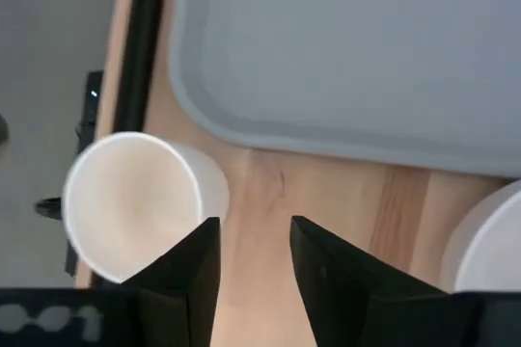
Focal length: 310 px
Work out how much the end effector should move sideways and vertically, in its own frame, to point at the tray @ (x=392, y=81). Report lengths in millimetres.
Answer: Right 102 mm / up 44 mm.
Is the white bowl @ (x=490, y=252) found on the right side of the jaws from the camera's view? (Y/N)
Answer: Y.
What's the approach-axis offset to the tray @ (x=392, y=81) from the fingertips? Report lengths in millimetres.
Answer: 129 mm.
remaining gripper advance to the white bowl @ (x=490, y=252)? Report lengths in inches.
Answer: 3.3 in.
